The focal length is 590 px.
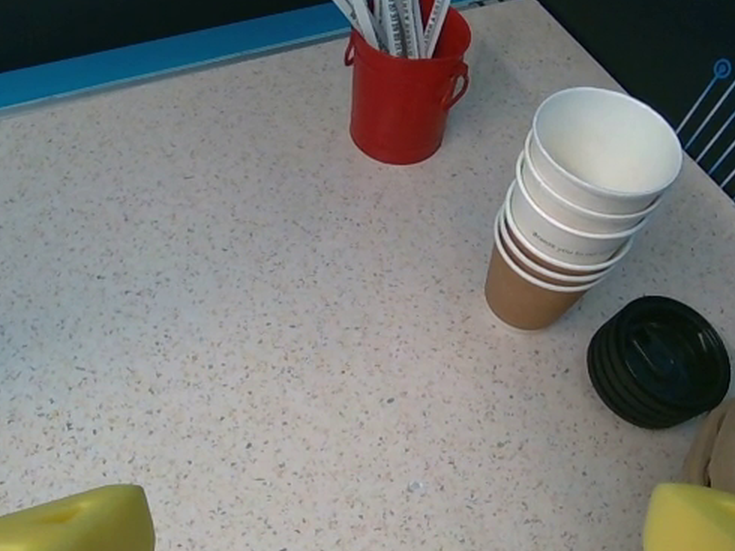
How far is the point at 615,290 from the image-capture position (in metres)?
0.50

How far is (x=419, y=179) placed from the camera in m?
0.55

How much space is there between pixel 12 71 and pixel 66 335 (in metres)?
0.33

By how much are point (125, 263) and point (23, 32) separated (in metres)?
0.28

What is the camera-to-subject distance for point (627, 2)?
2.002 feet

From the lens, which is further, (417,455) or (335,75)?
(335,75)

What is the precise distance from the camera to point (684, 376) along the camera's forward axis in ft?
1.33

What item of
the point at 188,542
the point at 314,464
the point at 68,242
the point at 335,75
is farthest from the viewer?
the point at 335,75

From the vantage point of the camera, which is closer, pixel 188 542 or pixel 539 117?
pixel 539 117

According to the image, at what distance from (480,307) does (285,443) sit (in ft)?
0.62

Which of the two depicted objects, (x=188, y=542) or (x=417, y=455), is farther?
(x=417, y=455)

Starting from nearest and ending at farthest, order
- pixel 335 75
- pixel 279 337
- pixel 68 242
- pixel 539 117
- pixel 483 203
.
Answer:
pixel 539 117 → pixel 279 337 → pixel 68 242 → pixel 483 203 → pixel 335 75

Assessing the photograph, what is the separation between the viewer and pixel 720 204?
1.841ft

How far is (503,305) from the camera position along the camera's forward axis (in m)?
0.45

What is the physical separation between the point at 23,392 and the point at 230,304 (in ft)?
0.51

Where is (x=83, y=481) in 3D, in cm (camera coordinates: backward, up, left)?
(-38.4, -13.4, 18.6)

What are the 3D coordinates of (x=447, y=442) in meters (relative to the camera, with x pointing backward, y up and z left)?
(-0.415, -0.119, -0.058)

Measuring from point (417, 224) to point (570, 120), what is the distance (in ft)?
0.61

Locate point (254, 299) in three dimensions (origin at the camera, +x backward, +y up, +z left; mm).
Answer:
(-467, -19, 89)

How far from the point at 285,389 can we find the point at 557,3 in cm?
56.9

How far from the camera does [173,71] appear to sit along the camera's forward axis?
2.028 feet

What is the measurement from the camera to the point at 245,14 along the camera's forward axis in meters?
0.67

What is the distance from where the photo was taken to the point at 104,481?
0.38 m
